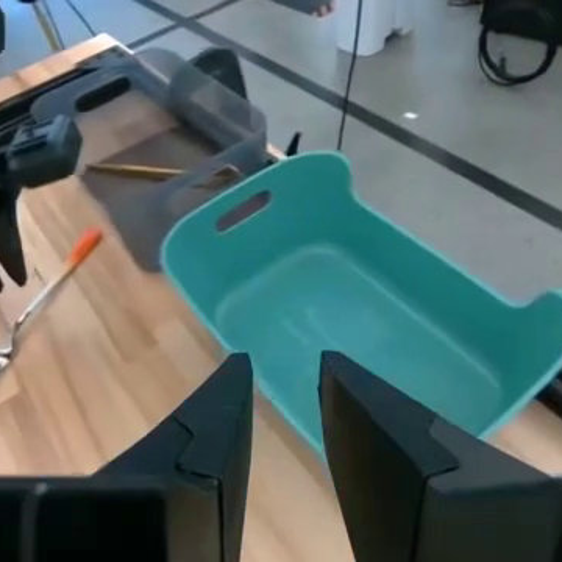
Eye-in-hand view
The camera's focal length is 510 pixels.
Keeping the gripper fixed, to line up with it the grey bin at 202,110 would have to be pushed in this view to the right.
The gripper backs away from the gold fork at 139,167 by moving to the right.
